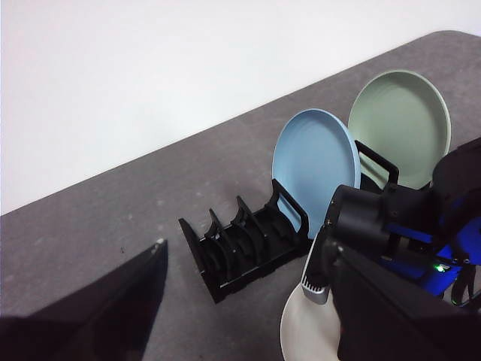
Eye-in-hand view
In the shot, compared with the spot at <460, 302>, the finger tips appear higher.
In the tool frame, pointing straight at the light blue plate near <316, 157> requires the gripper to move down.
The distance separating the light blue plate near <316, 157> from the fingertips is 0.446 m.
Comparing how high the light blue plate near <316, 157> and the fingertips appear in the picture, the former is higher.
